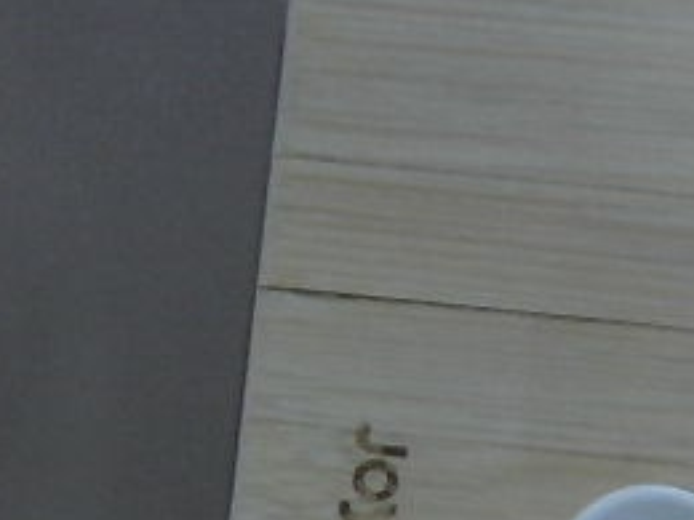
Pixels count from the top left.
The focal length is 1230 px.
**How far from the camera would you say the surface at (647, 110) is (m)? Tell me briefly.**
0.207 m from the camera.

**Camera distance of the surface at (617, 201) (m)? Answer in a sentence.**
It's 0.205 m away.

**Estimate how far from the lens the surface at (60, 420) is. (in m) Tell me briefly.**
0.228 m from the camera.

